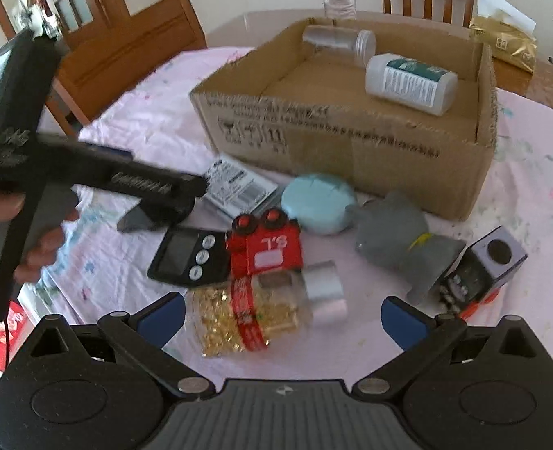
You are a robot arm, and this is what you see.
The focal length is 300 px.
Estimate how far from the lens the grey plush toy @ [400, 235] is. About 0.172 m
Relative to the camera, is the red toy car @ [267, 249] nearer than the small cube-shaped toy train @ [485, 266]? No
Do you think the white cotton-swab container @ [411, 83] or the spot at [493, 107] is closer to the camera? The spot at [493, 107]
Range to the pale blue oval case @ [318, 202]? About 0.219 m
What depth would a depth sensor at the camera report for the cardboard box @ [335, 145]? About 0.212 m
Say the depth of the black digital timer @ [190, 256]. About 0.228 m
I need to know which is nearer the camera, the spot at [186, 74] or the spot at [254, 328]. The spot at [254, 328]
